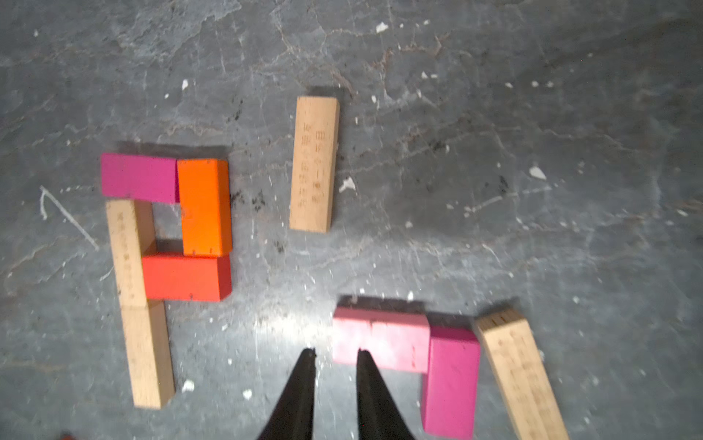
Estimate the distance from the camera to the spot at column 313, row 62. Give it in millimetres. Number only.
Answer:
158
How far off is the spot at column 312, row 293 from whoever took this picture? Give it in millimetres. Number only.
Answer:
174
Please estimate how far the spot at column 313, row 62 lies from the spot at column 312, row 293. Give it in millimetres. Number only.
Answer:
143
For my depth test, please say which of the spot at column 472, row 31 and the spot at column 157, row 67 is the farther object.
Answer:
spot at column 157, row 67
